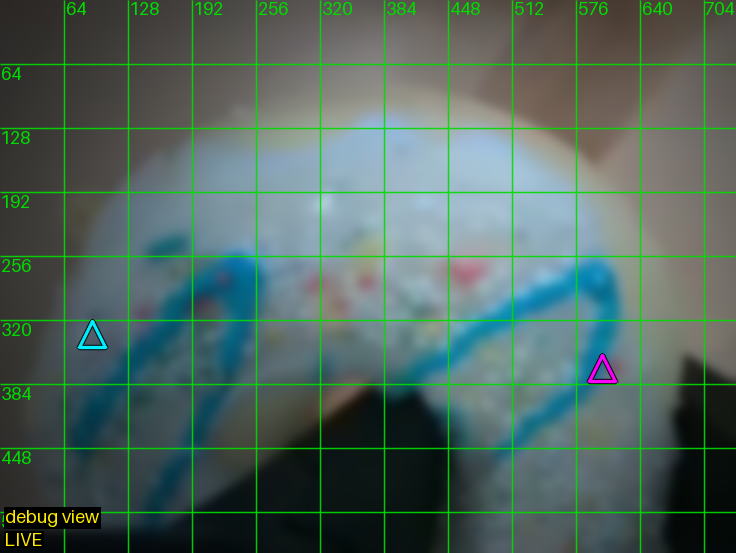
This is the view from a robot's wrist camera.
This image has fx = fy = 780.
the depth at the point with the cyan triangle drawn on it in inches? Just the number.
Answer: 3.6
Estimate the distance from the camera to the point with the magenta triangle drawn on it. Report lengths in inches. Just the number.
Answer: 3.2
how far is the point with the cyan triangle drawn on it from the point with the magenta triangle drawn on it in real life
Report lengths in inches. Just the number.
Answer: 2.2
